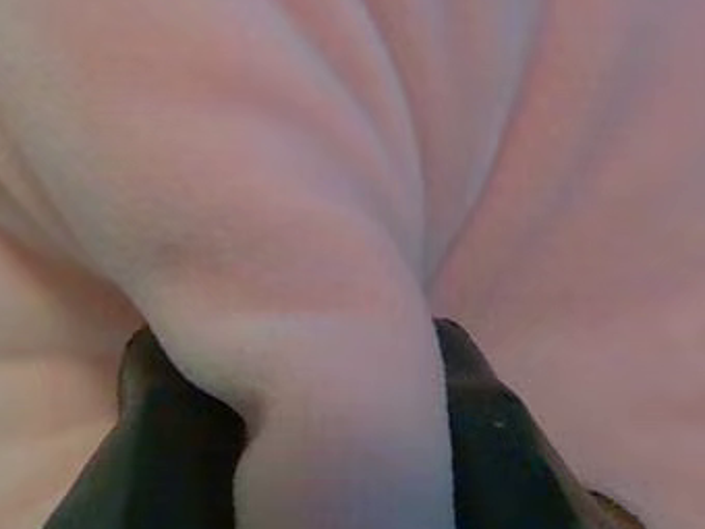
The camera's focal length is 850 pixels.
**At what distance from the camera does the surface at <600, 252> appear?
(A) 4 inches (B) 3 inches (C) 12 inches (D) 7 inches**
A

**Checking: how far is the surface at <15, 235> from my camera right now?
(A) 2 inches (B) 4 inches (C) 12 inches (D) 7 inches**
B

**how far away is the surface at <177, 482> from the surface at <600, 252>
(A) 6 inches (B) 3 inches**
B

